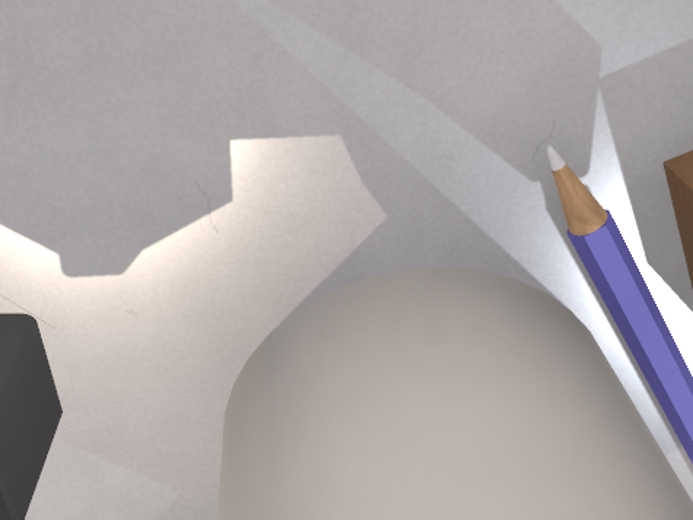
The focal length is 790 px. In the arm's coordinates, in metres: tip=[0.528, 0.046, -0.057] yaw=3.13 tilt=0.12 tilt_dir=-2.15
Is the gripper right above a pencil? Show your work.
Pencil: pixel (652, 345)
Where the gripper would land: (373, 256)
Offset right in the picture: about 0.049 m
Offset up in the picture: about -0.015 m
Picture right, in the arm's axes = (cos(yaw), sin(yaw)) = (cos(3.13), sin(3.13)) = (-1.000, 0.012)
Picture up, in the arm's axes = (-sin(yaw), cos(yaw)) = (-0.012, -1.000)
Move = offset right * picture right + offset up * picture up = 0.049 * (-1.000, 0.012) + (-0.015) * (-0.012, -1.000) = (-0.049, 0.016) m
New position = tip + move = (0.528, 0.046) + (-0.049, 0.016) = (0.479, 0.062) m
Distance to move = sqrt((-0.049)^2 + 0.016^2) = 0.052 m
Lined up (within 0.02 m)? 0.052 >= 0.02, so no
